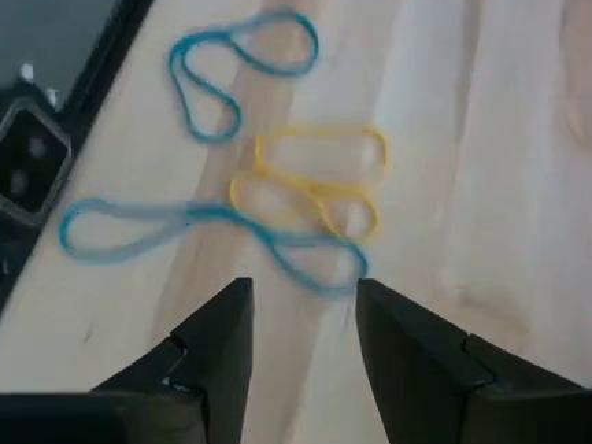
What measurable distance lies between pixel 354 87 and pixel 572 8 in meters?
0.139

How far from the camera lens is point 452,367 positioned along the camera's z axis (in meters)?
0.067

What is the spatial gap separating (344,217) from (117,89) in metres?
0.140

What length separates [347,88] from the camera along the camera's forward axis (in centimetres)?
24.1

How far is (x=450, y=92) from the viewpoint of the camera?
0.242 metres

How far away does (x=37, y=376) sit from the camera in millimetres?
186

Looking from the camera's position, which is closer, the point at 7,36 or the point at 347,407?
the point at 347,407

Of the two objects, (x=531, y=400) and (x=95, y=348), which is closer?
(x=531, y=400)

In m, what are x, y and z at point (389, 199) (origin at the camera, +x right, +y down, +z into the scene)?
(0.045, -0.011, 0.220)

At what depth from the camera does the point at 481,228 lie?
216 millimetres

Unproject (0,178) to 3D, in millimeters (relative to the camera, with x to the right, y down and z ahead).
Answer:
(-119, -17, 172)

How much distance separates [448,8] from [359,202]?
0.134 meters

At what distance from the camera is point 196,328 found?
7.6cm

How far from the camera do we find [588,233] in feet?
0.712

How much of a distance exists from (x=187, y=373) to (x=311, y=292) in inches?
5.66

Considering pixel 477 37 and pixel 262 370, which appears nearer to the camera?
pixel 262 370

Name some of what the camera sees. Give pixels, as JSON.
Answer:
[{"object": "yellow band", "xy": [309, 181]}]

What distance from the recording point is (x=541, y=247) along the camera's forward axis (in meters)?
0.214
